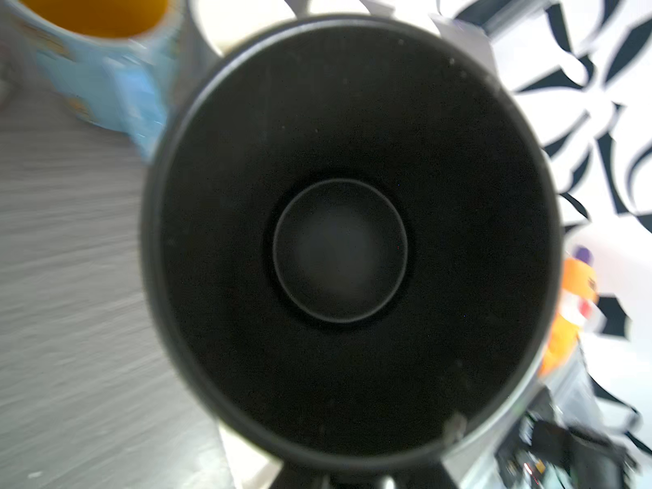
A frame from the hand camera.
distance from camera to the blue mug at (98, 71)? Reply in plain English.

173 millimetres or so.

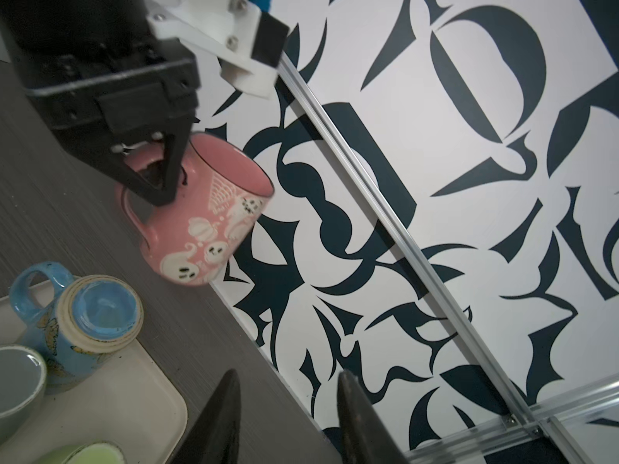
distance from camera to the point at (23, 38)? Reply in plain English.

96 millimetres or so.

